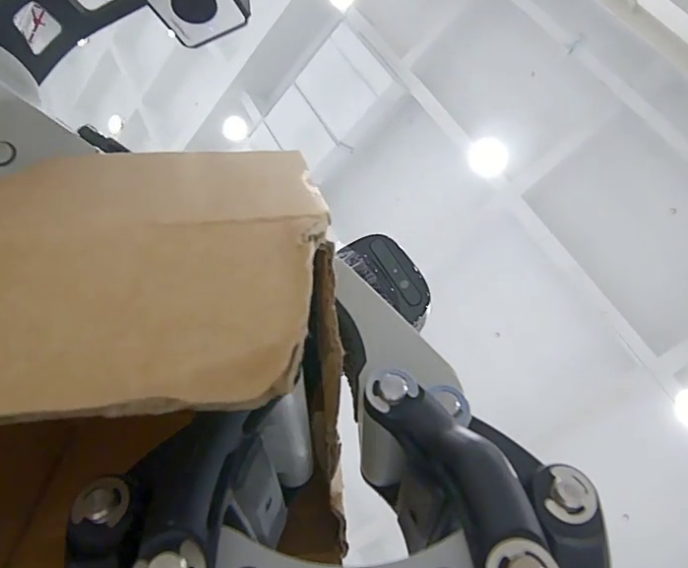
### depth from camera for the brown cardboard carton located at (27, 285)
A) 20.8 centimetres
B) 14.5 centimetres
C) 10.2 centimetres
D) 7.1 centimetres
D) 7.1 centimetres

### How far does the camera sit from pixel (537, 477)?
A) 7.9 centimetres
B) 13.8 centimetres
A) 7.9 centimetres

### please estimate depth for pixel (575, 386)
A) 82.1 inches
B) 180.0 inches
B) 180.0 inches

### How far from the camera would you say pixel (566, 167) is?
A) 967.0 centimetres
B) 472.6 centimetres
B) 472.6 centimetres

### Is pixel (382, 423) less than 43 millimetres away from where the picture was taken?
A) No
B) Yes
A) No

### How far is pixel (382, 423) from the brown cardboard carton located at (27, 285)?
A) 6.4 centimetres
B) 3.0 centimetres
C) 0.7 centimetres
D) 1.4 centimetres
A) 6.4 centimetres

